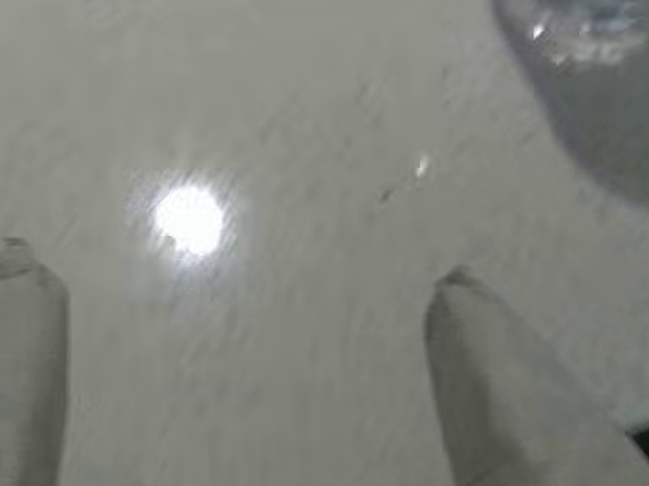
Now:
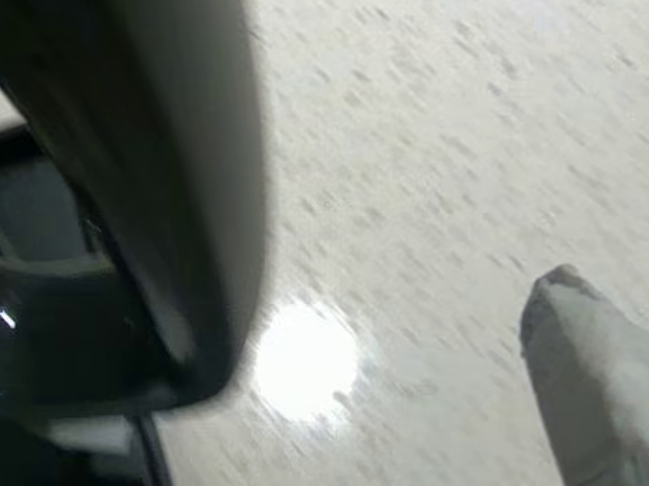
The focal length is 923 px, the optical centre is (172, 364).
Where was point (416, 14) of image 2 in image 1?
out of view
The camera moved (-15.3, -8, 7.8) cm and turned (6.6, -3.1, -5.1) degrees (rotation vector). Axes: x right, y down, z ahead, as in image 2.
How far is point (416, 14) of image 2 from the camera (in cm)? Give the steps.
In image 1: out of view, so can't triangulate
Estimated depth ≈ 29.7 cm
